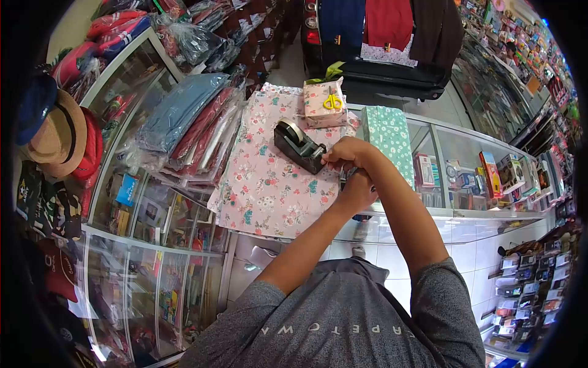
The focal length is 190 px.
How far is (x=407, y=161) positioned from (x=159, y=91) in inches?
44.75

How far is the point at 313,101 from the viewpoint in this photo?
1.771 ft

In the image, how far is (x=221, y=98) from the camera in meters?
0.499

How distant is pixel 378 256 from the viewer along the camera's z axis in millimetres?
1333

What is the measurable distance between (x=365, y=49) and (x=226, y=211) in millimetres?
1462

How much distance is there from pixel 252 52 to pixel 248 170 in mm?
1633

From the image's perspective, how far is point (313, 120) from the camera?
536mm

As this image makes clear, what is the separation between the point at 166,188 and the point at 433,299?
44.17 inches

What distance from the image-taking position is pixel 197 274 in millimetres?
1248

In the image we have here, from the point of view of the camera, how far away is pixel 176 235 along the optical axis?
0.951m

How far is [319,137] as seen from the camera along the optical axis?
55.7 cm

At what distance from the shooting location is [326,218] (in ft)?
1.393

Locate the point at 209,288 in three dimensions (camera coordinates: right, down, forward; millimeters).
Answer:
(-716, 845, 1167)

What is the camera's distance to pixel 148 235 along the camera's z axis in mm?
671

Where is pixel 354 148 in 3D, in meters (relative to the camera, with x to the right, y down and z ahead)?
(0.115, -0.068, 0.387)

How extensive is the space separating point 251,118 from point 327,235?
1.458ft

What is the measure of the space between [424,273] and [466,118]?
9.589ft

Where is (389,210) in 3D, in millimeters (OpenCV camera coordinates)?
(175, 58, 340)
